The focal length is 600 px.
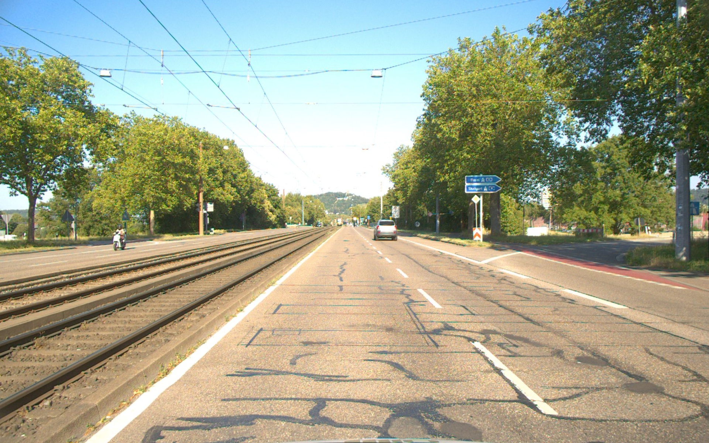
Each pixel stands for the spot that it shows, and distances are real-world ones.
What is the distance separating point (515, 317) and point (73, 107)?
1723 inches

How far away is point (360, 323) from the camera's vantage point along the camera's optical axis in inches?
356

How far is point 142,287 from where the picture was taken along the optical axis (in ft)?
47.5

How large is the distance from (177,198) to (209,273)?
6319cm

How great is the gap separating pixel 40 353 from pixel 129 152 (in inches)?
2563

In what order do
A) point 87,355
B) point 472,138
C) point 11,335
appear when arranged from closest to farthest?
point 87,355, point 11,335, point 472,138

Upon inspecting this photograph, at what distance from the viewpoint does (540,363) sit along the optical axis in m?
6.55

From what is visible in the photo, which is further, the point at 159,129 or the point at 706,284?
the point at 159,129

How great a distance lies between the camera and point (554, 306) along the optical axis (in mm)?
11257

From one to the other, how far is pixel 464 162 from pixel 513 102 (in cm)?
661

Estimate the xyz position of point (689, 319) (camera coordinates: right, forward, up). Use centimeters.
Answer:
(535, 970, -158)

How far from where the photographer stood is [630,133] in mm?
38485

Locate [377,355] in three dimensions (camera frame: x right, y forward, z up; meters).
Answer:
(0.20, 7.00, -1.54)

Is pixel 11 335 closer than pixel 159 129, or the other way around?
pixel 11 335

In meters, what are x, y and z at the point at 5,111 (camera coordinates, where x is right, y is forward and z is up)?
(-20.20, 33.94, 5.77)

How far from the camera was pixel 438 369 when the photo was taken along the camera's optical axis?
643 cm

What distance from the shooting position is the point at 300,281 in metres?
15.5

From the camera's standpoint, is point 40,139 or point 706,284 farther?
point 40,139

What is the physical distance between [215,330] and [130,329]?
214 cm

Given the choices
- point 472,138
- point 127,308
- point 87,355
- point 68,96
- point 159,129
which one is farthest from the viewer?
point 159,129

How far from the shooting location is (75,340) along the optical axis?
885 cm

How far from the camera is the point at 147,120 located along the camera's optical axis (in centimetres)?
7035

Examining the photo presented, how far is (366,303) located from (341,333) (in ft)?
10.2
